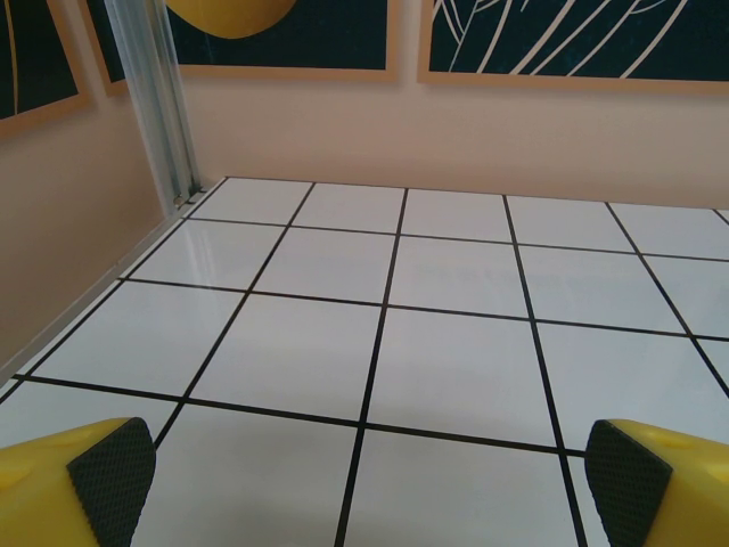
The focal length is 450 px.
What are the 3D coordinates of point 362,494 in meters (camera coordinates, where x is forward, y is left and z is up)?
(0.203, 0.000, -0.098)

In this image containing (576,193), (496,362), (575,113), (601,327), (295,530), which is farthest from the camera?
(576,193)

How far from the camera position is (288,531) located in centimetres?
18.9

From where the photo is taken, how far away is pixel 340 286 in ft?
1.10

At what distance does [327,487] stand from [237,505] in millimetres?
40

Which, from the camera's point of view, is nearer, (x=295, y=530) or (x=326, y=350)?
(x=295, y=530)

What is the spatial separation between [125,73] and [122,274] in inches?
8.38

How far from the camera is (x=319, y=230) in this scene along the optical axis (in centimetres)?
40.3

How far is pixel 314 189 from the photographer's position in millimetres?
476

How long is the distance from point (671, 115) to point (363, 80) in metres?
0.29

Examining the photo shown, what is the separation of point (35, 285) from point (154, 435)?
18.4cm

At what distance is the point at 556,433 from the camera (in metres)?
0.23

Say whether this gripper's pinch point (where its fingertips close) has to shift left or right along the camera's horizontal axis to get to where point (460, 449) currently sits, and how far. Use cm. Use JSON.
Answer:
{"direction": "right", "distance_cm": 4.7}

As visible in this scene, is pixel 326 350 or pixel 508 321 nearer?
pixel 326 350

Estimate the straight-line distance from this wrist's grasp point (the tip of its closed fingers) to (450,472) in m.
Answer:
0.14

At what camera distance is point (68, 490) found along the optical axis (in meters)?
0.07

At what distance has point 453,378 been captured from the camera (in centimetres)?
25.9

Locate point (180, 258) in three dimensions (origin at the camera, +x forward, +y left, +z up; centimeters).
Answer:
(36.6, 14.8, 1.5)

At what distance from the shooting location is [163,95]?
458mm

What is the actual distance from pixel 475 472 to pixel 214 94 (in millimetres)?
437

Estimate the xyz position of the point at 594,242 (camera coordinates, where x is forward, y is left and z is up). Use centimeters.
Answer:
(38.5, -19.9, 2.9)

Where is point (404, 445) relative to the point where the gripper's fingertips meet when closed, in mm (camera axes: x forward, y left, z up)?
(130, -20, -50)

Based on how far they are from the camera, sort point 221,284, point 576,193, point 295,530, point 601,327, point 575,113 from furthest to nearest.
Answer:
point 576,193 > point 575,113 > point 221,284 > point 601,327 > point 295,530

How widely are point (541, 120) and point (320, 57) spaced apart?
0.734ft

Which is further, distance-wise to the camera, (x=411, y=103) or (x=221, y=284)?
(x=411, y=103)

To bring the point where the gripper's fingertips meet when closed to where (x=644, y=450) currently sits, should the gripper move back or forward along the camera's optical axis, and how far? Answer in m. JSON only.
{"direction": "back", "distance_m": 0.019}

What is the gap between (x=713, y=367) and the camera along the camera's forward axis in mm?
266
